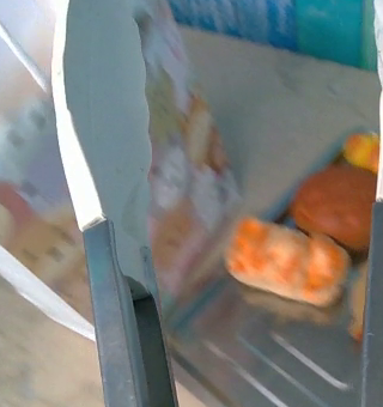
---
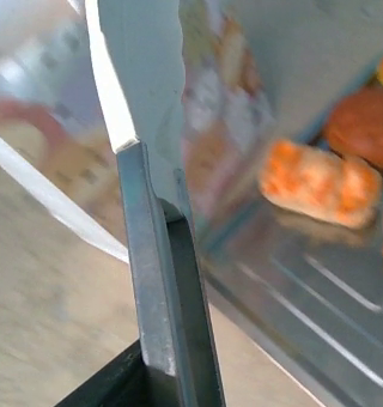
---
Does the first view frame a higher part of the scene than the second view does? Yes
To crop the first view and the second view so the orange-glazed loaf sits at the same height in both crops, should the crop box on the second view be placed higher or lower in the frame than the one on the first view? Higher
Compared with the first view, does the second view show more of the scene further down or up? Down
